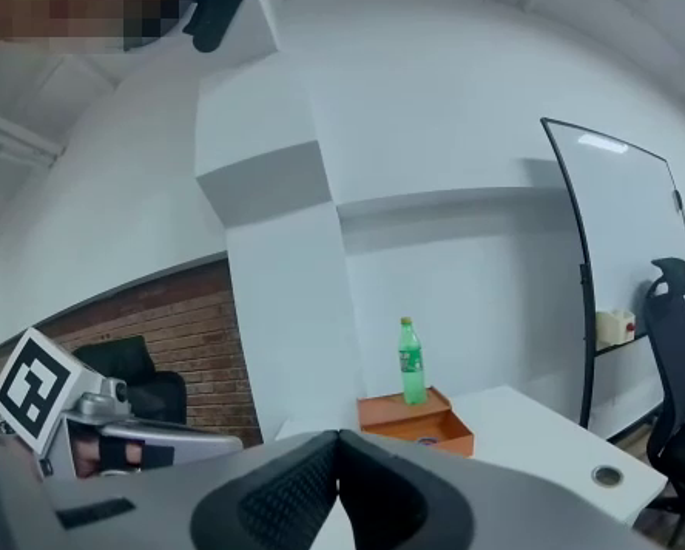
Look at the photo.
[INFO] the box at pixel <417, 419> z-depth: 0.50 metres
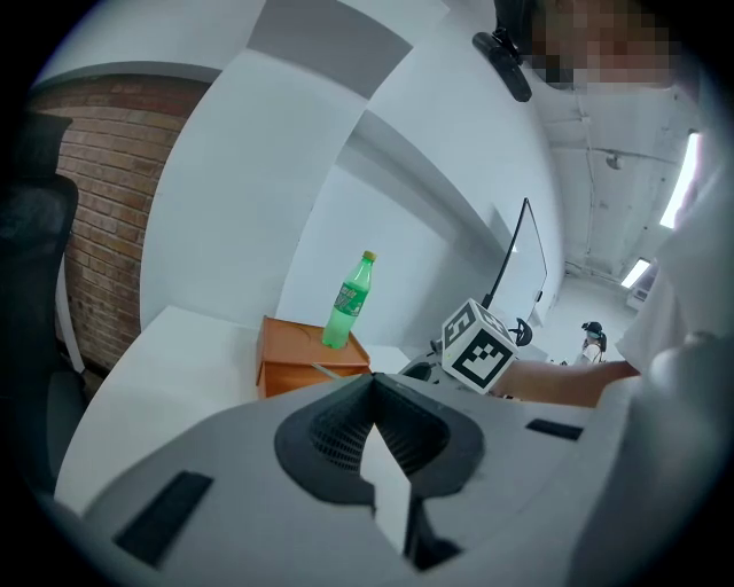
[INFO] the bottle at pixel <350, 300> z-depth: 0.37 metres
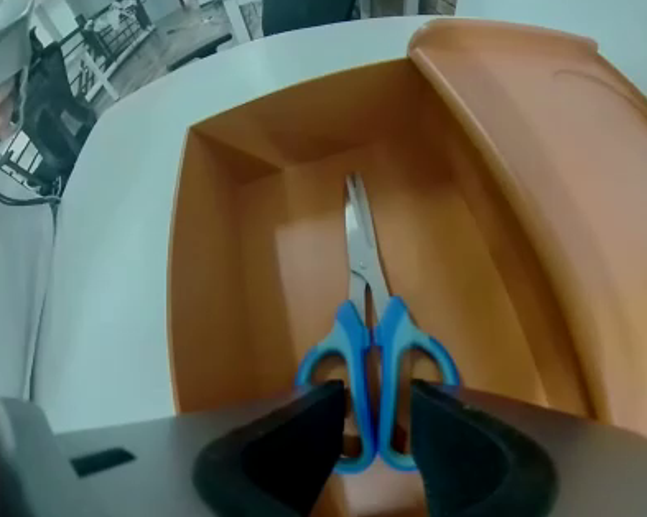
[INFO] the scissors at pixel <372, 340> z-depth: 0.11 metres
